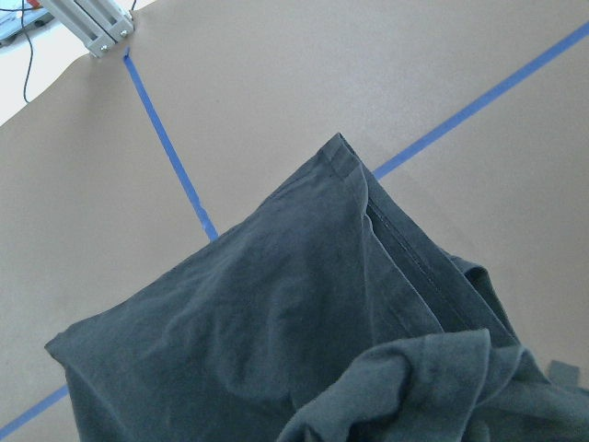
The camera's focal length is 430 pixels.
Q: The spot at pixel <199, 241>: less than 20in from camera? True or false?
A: True.
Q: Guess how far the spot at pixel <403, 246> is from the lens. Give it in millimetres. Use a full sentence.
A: The spot at pixel <403, 246> has a depth from the camera of 327mm.
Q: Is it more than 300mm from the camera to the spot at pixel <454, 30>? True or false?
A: True.
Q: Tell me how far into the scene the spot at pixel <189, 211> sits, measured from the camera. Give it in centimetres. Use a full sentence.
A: From the viewpoint of this photo, the spot at pixel <189, 211> is 43.2cm away.
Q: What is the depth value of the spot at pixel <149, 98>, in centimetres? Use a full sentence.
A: The z-distance from the camera to the spot at pixel <149, 98> is 51.2cm.
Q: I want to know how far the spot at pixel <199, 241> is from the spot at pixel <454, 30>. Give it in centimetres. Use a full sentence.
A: Going straight from the spot at pixel <199, 241> to the spot at pixel <454, 30> covers 31.4cm.
